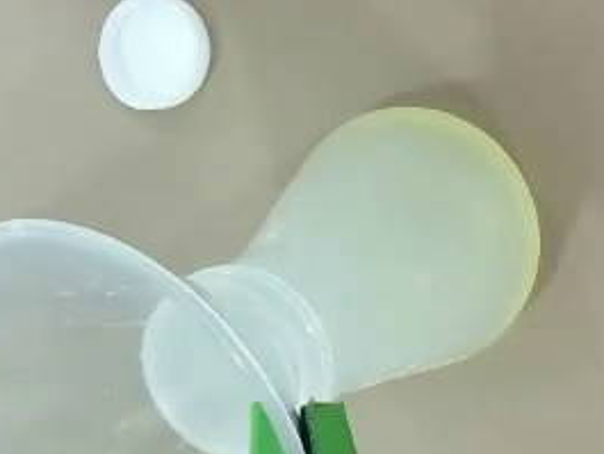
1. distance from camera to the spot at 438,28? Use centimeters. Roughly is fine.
About 32 centimeters
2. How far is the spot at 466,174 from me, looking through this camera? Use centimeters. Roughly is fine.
About 30 centimeters
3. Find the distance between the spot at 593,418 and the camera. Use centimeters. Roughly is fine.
About 32 centimeters
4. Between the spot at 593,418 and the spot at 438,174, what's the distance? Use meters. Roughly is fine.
About 0.12 meters
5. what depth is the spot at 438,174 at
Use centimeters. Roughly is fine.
About 29 centimeters
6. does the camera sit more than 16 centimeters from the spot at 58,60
Yes
